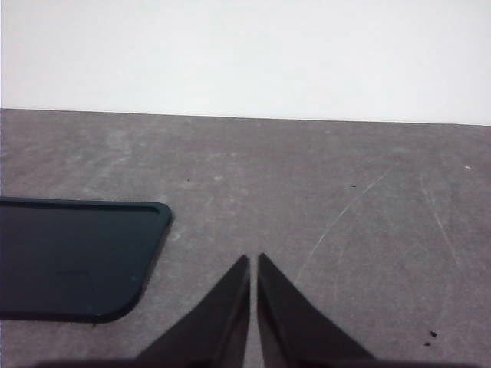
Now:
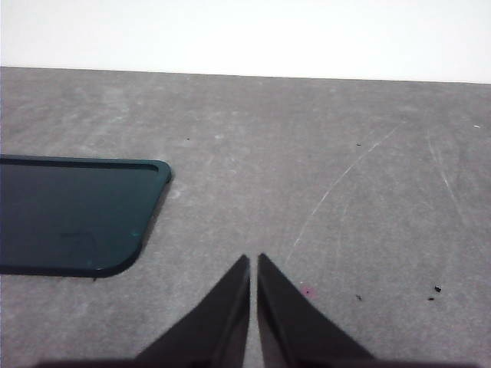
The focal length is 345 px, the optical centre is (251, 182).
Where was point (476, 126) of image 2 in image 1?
[467, 168]
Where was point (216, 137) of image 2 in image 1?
[216, 178]
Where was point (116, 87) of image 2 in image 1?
[120, 129]
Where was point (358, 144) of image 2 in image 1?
[353, 185]
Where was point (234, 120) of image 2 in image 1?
[233, 162]
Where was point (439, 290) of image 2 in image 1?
[435, 335]
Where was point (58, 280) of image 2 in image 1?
[58, 325]
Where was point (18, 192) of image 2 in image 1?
[21, 235]
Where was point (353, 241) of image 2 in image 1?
[349, 285]
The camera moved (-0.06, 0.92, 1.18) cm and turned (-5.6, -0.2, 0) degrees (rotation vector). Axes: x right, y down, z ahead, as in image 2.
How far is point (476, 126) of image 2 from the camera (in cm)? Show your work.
In image 1: (467, 168)
Lens distortion: small
Without the rotation = (467, 168) rotated by (5.6, 0.2, 0) degrees = (471, 134)
Disparity in y = 134 - 126 = 8 px, too small to triangulate
Depth by eye ≈ 51.6 cm
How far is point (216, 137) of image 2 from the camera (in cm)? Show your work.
In image 1: (216, 178)
Lens distortion: small
Without the rotation = (216, 178) rotated by (5.6, 0.2, 0) degrees = (217, 144)
Disparity in y = 144 - 137 = 7 px, too small to triangulate
Depth by eye ≈ 46.1 cm
